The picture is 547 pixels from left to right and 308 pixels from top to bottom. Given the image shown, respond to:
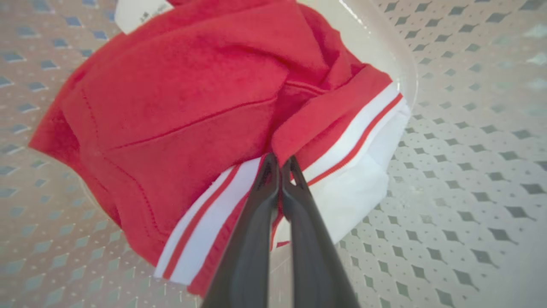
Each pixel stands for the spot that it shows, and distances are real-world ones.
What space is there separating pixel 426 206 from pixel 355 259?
2.03 inches

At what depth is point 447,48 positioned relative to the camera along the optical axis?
0.376ft

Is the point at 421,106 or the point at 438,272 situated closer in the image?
the point at 438,272

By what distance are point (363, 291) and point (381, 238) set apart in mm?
31

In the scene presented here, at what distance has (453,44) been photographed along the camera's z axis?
0.11 metres

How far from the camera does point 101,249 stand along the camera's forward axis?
134mm

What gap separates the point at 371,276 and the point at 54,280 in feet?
0.58

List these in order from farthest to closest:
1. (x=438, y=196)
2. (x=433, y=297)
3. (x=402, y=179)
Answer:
1. (x=402, y=179)
2. (x=438, y=196)
3. (x=433, y=297)

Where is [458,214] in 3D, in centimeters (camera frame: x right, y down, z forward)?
(8.8, 3.2, 9.6)

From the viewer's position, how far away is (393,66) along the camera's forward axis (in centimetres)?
14.9

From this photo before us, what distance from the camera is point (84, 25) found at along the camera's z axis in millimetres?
95

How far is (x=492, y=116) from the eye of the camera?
0.324 feet

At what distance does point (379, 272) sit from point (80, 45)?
19.4 centimetres

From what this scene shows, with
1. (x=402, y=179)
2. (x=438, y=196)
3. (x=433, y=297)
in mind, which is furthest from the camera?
(x=402, y=179)

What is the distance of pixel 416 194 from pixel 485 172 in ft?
0.11

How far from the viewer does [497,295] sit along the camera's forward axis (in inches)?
2.78

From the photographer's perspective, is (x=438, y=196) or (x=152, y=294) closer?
(x=438, y=196)

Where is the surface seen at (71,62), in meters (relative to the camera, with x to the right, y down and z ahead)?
(-0.101, -0.043, 0.100)

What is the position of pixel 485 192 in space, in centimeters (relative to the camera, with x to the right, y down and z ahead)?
(9.7, 2.0, 9.1)

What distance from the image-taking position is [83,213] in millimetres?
135

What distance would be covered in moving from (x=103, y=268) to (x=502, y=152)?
231 mm

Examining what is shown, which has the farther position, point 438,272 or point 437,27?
point 437,27

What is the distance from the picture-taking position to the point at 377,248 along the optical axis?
0.12 metres
